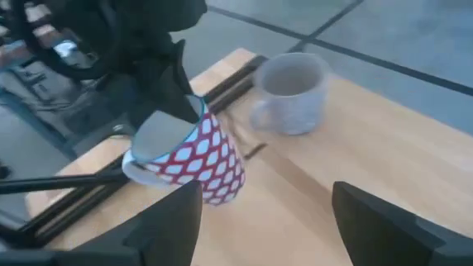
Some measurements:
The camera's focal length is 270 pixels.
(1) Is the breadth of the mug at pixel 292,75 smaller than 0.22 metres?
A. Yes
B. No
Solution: A. Yes
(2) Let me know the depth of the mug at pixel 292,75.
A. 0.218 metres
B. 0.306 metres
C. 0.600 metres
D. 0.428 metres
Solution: D. 0.428 metres
